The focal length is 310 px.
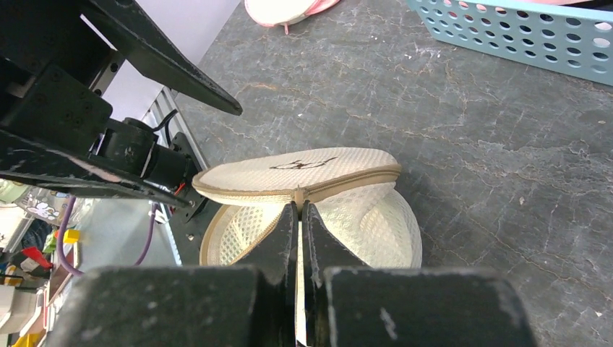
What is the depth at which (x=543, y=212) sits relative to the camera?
0.728 ft

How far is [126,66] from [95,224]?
1.232ft

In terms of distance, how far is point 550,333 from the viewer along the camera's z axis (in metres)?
0.200

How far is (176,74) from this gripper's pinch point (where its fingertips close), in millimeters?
102

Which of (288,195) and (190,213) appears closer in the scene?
(288,195)

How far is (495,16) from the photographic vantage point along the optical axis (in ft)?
0.732

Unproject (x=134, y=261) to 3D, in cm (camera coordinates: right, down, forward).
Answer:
(-30.9, 15.7, 56.2)

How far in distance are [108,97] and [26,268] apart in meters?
0.492

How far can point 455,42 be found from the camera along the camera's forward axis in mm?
297

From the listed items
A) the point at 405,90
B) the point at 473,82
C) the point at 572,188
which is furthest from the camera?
the point at 405,90

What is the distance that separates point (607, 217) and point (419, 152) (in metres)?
0.138

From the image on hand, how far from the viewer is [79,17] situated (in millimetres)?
159

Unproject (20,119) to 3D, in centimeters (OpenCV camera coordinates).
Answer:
(-13.6, -2.6, 14.9)

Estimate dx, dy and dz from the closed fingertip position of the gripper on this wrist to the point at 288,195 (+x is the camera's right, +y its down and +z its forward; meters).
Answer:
(-0.007, -0.006, 0.016)

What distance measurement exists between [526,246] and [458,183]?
6.8cm

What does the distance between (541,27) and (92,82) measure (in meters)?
0.288

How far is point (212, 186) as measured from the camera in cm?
21.5

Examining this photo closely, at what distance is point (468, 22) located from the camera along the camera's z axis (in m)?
0.252

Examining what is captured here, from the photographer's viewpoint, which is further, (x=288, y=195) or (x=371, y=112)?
(x=371, y=112)

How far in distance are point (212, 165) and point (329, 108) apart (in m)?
0.229

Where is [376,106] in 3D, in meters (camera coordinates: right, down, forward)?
(0.078, -0.075, 0.343)

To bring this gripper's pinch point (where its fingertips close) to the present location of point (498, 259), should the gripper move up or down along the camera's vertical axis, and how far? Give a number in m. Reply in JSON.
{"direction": "down", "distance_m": 0.047}

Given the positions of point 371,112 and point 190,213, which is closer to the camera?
point 371,112

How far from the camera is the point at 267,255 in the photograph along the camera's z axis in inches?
3.34

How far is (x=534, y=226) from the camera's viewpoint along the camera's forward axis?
0.223 m

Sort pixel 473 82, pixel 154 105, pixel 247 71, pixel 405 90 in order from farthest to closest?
pixel 154 105, pixel 247 71, pixel 405 90, pixel 473 82

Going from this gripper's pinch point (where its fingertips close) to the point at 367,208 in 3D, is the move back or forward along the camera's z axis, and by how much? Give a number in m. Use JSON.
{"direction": "forward", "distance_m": 0.033}
